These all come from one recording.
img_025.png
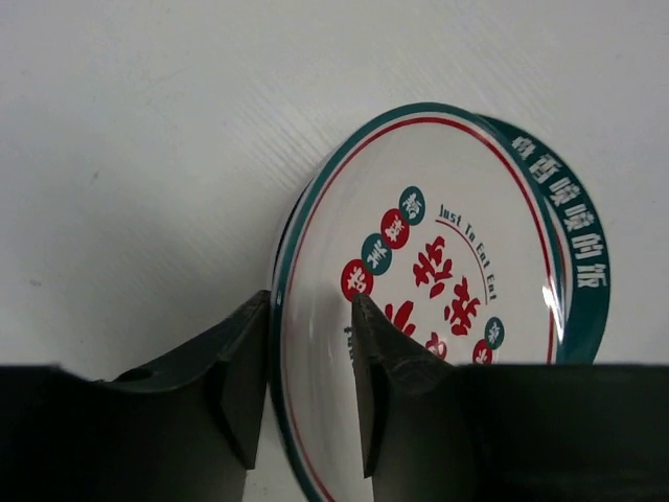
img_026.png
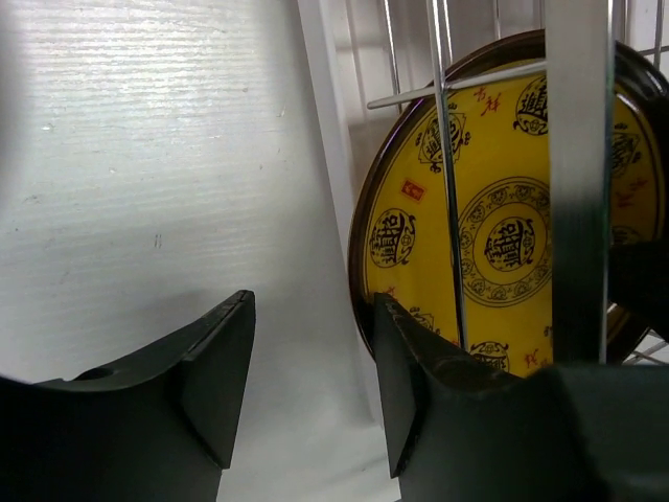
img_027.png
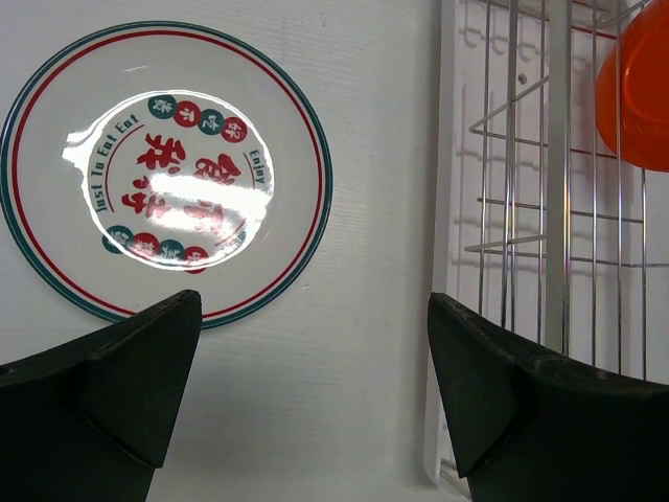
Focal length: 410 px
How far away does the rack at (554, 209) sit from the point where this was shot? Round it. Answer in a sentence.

It's about 20 cm away.

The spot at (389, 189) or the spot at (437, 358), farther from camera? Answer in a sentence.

The spot at (389, 189) is farther.

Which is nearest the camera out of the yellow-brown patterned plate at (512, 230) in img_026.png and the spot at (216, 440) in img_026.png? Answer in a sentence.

That's the spot at (216, 440) in img_026.png.

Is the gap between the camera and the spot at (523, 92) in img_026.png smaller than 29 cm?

Yes

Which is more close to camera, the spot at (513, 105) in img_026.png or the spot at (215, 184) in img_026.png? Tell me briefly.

The spot at (513, 105) in img_026.png, it seems.

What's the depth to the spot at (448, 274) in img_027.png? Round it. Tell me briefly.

33 cm, roughly.

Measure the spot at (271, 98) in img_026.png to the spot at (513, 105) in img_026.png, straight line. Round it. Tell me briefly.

~10 cm

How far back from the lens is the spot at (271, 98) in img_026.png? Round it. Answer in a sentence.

The camera is 19 cm from the spot at (271, 98) in img_026.png.

